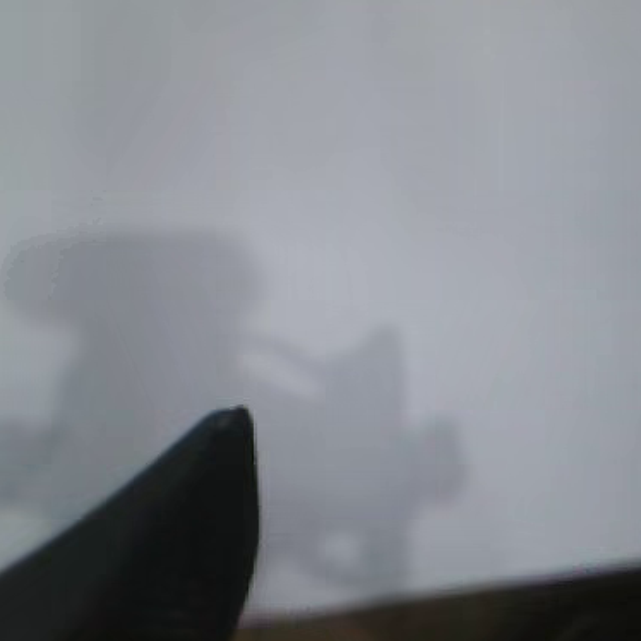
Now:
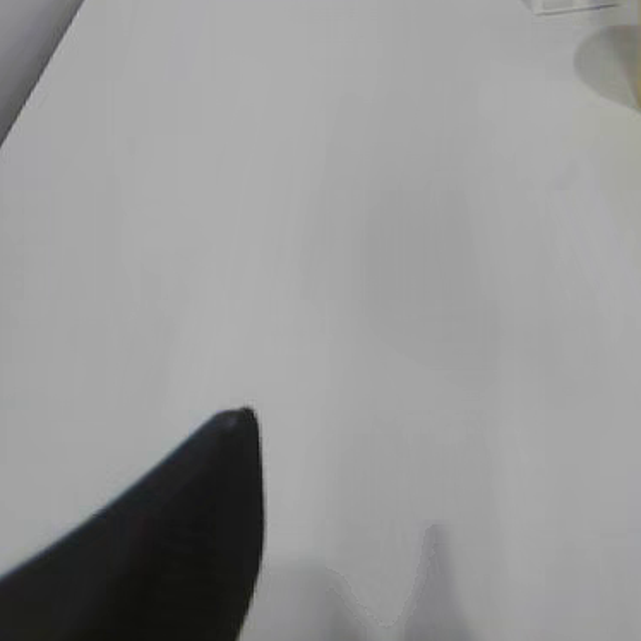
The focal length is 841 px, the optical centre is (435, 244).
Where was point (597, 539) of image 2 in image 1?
[443, 391]
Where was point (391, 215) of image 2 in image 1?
[179, 24]
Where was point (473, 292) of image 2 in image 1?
[290, 120]
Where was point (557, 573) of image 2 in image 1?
[405, 433]
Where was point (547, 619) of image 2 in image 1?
[398, 481]
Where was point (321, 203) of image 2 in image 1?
[87, 14]
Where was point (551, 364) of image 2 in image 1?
[384, 202]
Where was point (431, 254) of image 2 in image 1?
[234, 75]
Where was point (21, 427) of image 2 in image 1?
out of view
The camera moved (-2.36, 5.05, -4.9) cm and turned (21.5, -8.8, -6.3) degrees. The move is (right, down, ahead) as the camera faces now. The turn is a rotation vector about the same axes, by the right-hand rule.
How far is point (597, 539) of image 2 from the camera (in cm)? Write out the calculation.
Same point in image 1: (443, 391)
Lens distortion: small
Corrected for the turn = (443, 391) rotated by (-21.5, 8.8, 6.3) degrees = (548, 770)
Parallax in y = 770 − 539 = 231 px
Pixels from centre = 770 − 244 = 526 px
Depth = (focal length × move down − pixels from centre × move ahead) / parallax = (841 × 5.05 − 526 × (-4.9)) / 231 = (4247.05 − (-2577.4)) / 231 = 6824.45 / 231 = 29.5 cm
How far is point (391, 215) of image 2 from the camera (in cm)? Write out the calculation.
Same point in image 1: (179, 24)
Lens distortion: small
Corrected for the turn = (179, 24) rotated by (-21.5, 8.8, 6.3) degrees = (328, 329)
Parallax in y = 329 − 215 = 114 px
Pixels from centre = 329 − 244 = 85 px
Depth = (focal length × move down − pixels from centre × move ahead) / parallax = (841 × 5.05 − 85 × (-4.9)) / 114 = (4247.05 − (-416.5)) / 114 = 4663.55 / 114 = 40.9 cm
